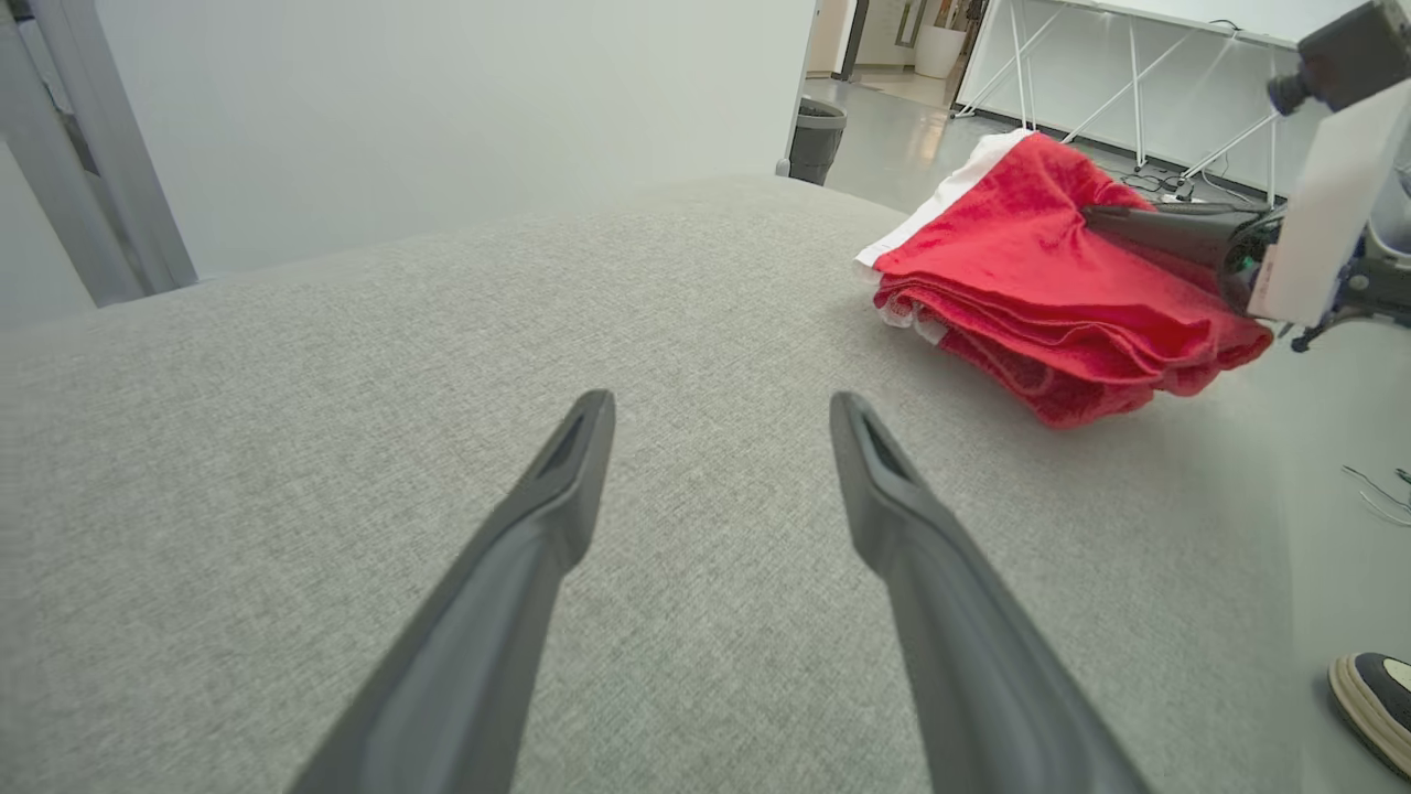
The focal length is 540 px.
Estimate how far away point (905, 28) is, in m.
3.832
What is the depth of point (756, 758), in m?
0.125
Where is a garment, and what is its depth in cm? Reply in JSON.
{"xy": [1095, 321], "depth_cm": 23.9}
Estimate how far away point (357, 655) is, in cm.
12.5
